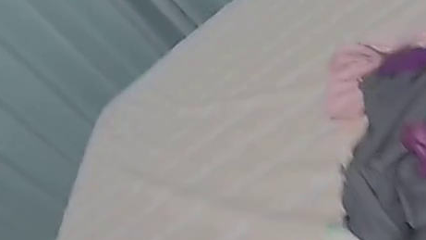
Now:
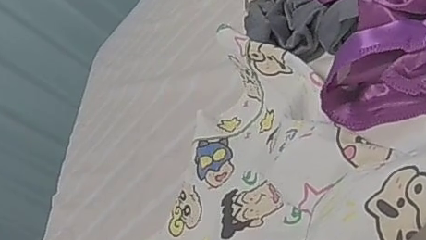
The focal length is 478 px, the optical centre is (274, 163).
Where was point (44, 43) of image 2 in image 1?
[45, 85]
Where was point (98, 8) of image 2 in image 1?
[107, 58]
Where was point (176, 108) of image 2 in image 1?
out of view
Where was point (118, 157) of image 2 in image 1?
out of view
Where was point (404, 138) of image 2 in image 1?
out of view
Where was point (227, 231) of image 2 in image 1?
out of view
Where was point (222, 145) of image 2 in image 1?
out of view
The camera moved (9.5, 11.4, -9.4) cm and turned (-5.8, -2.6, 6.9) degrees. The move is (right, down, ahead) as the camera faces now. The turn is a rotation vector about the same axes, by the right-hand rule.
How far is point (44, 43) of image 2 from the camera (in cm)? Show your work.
Match in image 1: (45, 85)
Lens distortion: too large to triangulate
Depth by eye ≈ 163.3 cm
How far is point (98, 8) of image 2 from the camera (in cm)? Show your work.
Match in image 1: (107, 58)
Lens distortion: too large to triangulate
Depth by eye ≈ 159.1 cm
